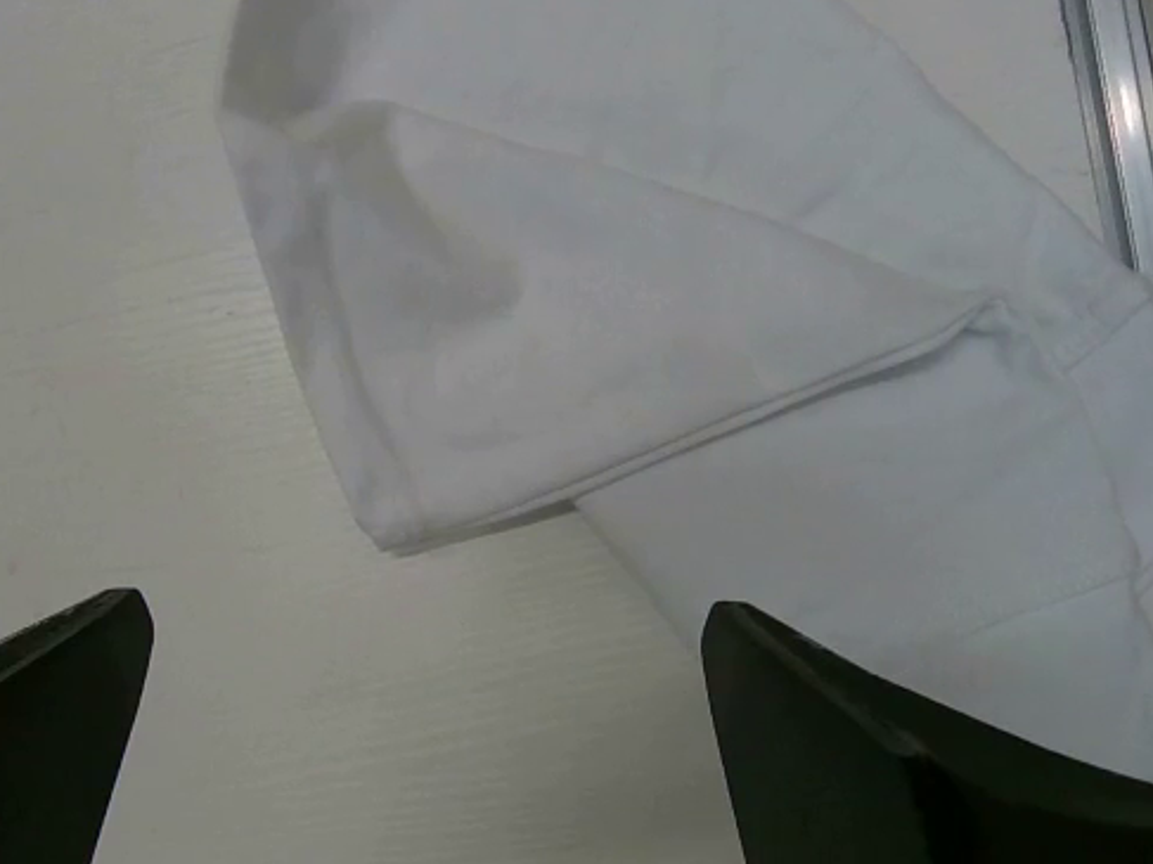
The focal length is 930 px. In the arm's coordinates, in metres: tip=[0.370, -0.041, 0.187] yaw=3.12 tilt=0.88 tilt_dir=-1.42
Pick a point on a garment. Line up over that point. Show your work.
Garment: at (628, 233)
Going straight down, the gripper lands at: (544, 557)
Offset right in the picture: about 0.028 m
Offset up in the picture: about 0.106 m
Picture right, in the arm's axes = (cos(yaw), sin(yaw)) = (cos(3.12), sin(3.12)) = (-1.000, 0.022)
Picture up, in the arm's axes = (-sin(yaw), cos(yaw)) = (-0.022, -1.000)
Move = offset right * picture right + offset up * picture up = 0.028 * (-1.000, 0.022) + 0.106 * (-0.022, -1.000) = (-0.030, -0.105) m
New position = tip + move = (0.370, -0.041) + (-0.030, -0.105) = (0.340, -0.146) m
Length of the move = sqrt((-0.030)^2 + (-0.105)^2) = 0.109 m
Lined up before moving (within 0.02 m)? 0.109 >= 0.02, so no
